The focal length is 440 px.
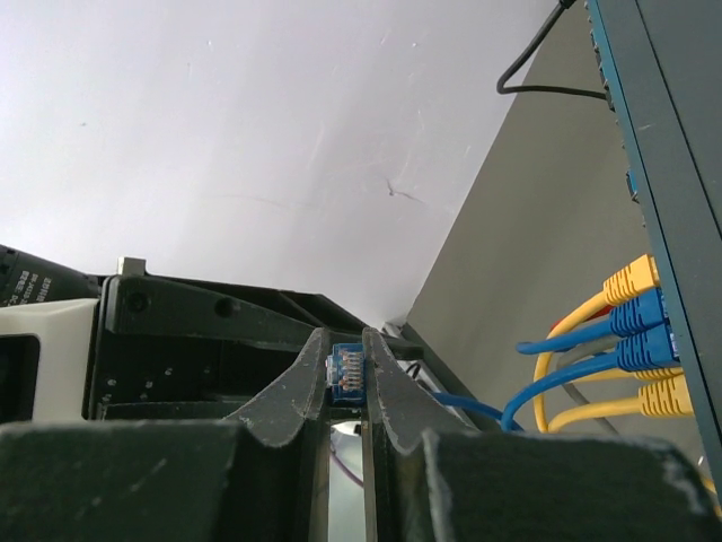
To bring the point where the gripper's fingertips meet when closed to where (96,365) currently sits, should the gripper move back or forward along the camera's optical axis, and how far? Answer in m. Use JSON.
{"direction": "forward", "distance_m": 0.026}

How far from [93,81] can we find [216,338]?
69.8 centimetres

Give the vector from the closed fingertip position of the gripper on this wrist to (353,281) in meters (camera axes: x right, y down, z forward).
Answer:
(-0.011, -0.006, 0.762)

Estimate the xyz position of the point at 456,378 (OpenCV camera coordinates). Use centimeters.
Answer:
(15.0, 16.3, 69.3)

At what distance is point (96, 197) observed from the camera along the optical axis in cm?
73.8

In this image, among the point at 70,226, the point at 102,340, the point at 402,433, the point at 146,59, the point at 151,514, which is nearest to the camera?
the point at 151,514

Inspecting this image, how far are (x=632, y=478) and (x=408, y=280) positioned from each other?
0.91m

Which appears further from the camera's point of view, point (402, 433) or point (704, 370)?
point (704, 370)

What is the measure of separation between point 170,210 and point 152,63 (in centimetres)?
23.6

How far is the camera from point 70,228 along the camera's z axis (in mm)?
745

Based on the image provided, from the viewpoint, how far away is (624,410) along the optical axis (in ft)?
0.56

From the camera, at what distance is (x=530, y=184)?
687 mm

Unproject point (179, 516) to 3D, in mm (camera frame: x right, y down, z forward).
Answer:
(-13, 17, 30)

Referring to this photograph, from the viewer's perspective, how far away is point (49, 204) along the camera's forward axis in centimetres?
72.5

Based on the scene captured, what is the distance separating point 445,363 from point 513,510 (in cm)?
72.6

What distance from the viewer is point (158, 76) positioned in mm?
701

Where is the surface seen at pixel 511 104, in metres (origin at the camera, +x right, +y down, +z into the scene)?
(0.297, -0.336, 0.867)

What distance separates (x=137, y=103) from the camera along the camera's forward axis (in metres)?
0.71

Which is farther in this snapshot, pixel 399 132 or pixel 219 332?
pixel 399 132

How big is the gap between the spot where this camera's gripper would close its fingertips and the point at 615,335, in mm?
108

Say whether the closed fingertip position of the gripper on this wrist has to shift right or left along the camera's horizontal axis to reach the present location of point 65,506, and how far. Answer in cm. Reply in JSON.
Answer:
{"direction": "left", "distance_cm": 1.7}

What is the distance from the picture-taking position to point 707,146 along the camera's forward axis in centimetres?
14.2

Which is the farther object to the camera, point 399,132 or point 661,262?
point 399,132

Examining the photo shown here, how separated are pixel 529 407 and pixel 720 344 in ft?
1.52

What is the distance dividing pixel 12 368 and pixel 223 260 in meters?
0.69

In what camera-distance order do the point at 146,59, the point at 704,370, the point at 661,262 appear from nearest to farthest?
the point at 704,370
the point at 661,262
the point at 146,59

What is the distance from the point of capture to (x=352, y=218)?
2.848 ft
